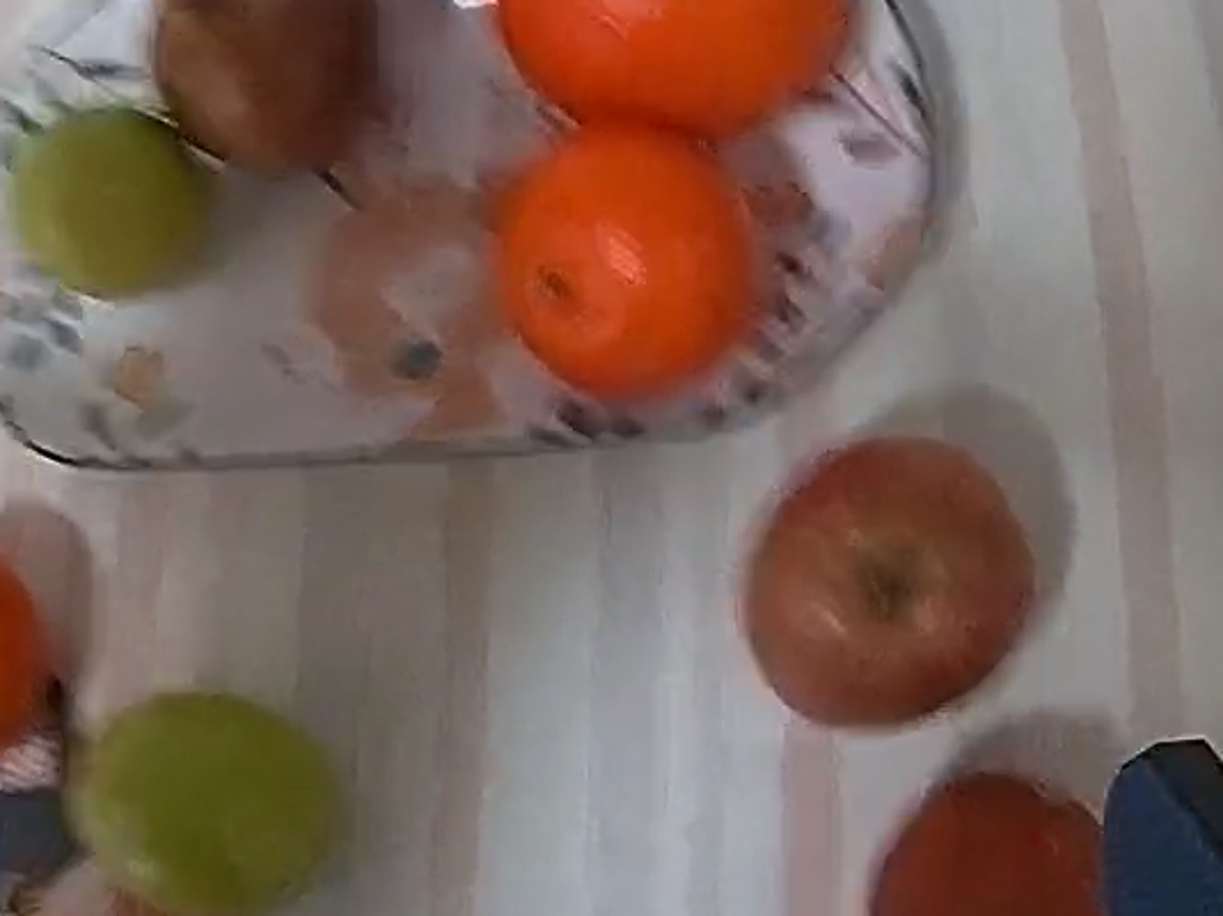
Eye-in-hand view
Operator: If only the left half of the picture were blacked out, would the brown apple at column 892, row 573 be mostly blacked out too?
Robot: no
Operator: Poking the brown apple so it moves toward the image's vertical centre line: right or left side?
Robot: right
